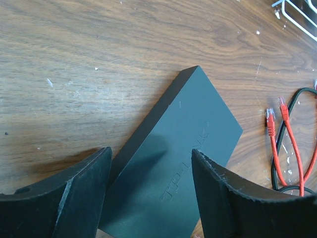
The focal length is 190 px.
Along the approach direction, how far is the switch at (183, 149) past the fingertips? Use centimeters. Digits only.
1.5

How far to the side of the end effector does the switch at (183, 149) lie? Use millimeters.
28 right

